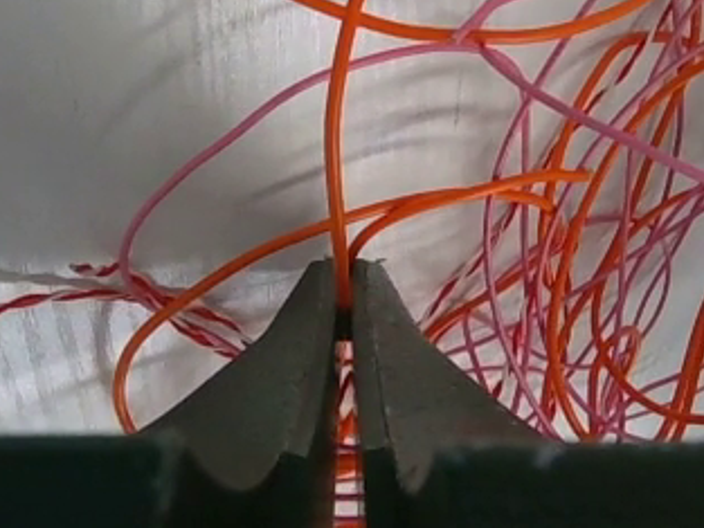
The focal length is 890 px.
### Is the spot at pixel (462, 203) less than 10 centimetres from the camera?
no

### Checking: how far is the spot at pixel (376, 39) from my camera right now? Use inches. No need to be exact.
5 inches

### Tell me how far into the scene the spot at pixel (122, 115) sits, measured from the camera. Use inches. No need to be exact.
5 inches

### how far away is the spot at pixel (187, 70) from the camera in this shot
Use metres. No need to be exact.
0.12 metres

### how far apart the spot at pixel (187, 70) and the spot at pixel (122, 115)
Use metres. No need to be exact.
0.01 metres

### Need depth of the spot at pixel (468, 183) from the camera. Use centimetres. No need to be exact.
16 centimetres

